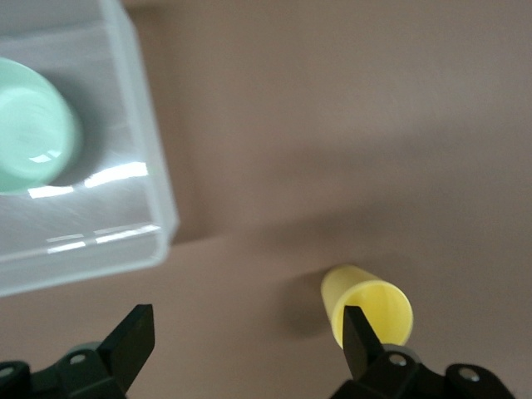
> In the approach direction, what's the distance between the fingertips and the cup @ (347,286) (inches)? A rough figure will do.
Roughly 6 in.
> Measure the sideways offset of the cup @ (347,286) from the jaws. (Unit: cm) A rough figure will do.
9 cm right, more or less.
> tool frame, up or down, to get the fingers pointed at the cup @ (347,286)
It's down in the gripper's frame.
